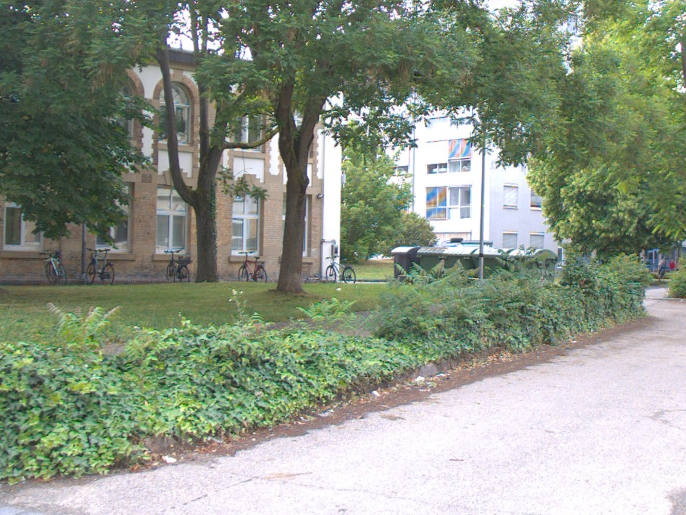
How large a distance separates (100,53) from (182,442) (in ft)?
21.5

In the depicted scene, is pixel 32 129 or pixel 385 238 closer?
pixel 32 129

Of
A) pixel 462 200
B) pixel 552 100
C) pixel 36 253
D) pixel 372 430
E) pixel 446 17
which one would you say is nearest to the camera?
pixel 372 430

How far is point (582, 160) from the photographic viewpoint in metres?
16.1

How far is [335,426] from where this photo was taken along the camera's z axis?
7338mm

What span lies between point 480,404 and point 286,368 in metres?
2.14

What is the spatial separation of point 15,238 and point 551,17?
84.8 ft

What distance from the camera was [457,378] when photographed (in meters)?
10.2

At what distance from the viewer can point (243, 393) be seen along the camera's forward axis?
23.1 ft

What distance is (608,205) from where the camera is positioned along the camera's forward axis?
44811 mm

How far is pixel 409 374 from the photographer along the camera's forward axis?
31.3 ft

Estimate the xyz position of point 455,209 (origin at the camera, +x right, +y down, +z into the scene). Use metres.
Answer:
(7.83, -3.14, 63.35)

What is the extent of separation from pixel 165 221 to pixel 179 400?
26912 millimetres

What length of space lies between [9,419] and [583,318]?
40.4 ft

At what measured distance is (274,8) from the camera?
1115cm

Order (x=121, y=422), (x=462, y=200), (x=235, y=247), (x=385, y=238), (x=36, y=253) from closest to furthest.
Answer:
(x=121, y=422)
(x=36, y=253)
(x=235, y=247)
(x=385, y=238)
(x=462, y=200)

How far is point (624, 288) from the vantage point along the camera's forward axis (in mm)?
19842

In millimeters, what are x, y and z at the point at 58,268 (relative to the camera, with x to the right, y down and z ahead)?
(-9101, 319, 30030)

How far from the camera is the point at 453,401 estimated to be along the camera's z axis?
345 inches

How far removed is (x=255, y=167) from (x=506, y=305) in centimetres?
2211

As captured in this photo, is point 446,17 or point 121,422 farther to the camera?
point 446,17

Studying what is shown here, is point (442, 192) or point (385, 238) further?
point (442, 192)

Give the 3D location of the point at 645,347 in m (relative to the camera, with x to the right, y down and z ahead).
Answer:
(4.82, 1.37, 14.52)
